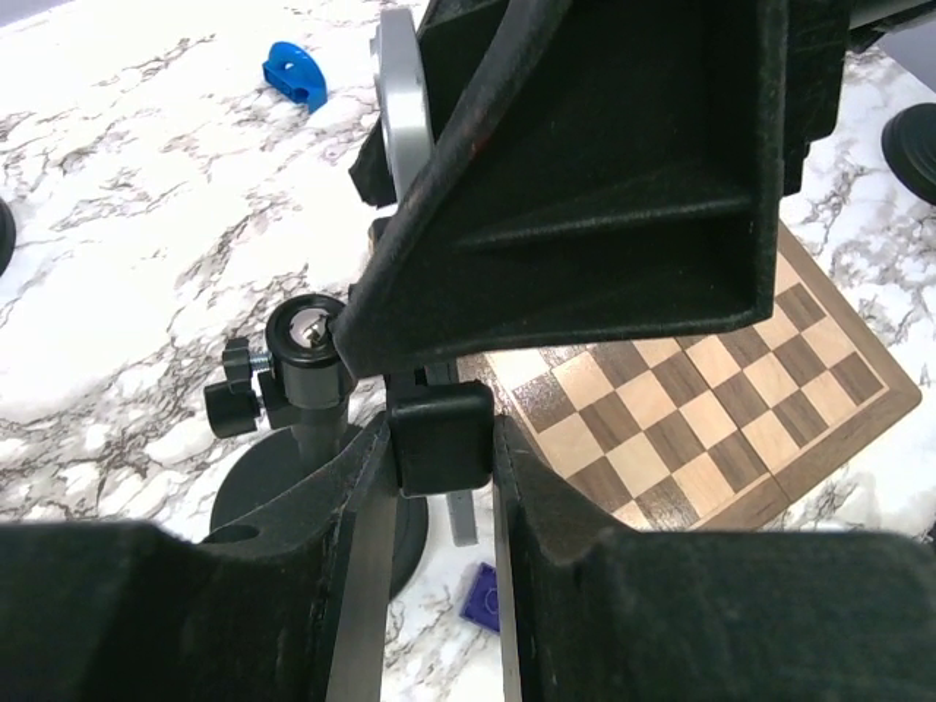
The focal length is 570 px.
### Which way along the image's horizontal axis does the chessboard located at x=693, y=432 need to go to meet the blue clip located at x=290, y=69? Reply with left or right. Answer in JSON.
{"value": "left"}

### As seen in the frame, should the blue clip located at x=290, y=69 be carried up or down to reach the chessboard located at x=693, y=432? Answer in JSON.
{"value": "down"}

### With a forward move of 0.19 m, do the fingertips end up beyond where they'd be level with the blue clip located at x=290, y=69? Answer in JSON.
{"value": false}

